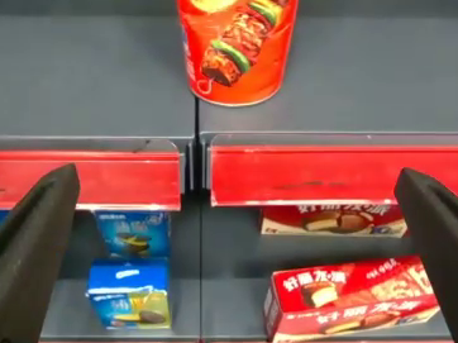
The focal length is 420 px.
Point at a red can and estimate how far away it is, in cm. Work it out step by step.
Location: (235, 28)
Edge pixels: (184, 36), (292, 36)
Size in pixels = 292 - 184 = 108 px
Real size ~ 6.3 cm
Depth = focal length * real size / size in pixels = 420 * 6.3 / 108 = 24.5 cm
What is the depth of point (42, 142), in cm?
25.6
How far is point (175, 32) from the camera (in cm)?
31.9
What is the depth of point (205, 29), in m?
0.23
